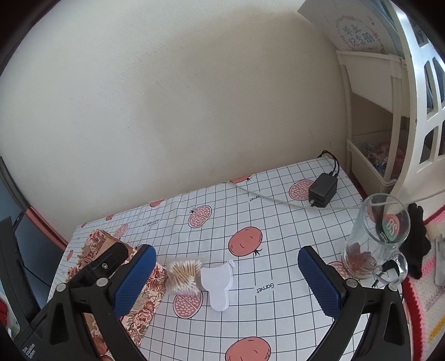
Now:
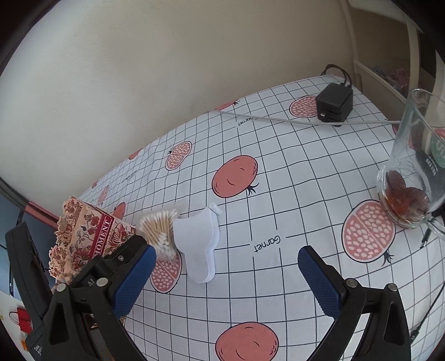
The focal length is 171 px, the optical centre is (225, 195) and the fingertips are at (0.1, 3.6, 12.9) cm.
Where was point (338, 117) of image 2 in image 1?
[322, 203]
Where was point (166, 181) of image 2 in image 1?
[190, 236]
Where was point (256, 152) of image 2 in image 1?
[262, 225]
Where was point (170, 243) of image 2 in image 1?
[197, 284]
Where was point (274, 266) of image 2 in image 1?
[269, 301]
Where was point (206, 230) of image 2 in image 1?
[226, 277]
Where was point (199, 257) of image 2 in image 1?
[219, 294]
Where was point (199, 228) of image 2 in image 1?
[221, 275]
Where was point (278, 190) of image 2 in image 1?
[275, 254]
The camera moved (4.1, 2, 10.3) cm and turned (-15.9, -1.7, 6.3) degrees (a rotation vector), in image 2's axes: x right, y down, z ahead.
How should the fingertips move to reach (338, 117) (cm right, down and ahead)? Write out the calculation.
Match in image 1: (322, 203)
Lens distortion: too large to triangulate
Depth ≈ 17.7 cm
Right of the camera ≈ 15.3 cm
Down from the camera ≈ -10.6 cm
From the fingertips = (right, down, depth) − fingertips = (15.3, -10.6, 17.7) − (0.1, 3.6, 12.9) = (15.2, -14.2, 4.8) cm
Between the fingers? no
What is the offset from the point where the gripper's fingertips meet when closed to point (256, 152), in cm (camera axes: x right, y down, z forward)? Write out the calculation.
Match in image 1: (262, 225)
Lens distortion: too large to triangulate
Depth ≈ 23.5 cm
Right of the camera ≈ 4.4 cm
Down from the camera ≈ -6.1 cm
From the fingertips = (right, down, depth) − fingertips = (4.4, -6.1, 23.5) − (0.1, 3.6, 12.9) = (4.3, -9.7, 10.6) cm
Between the fingers? no
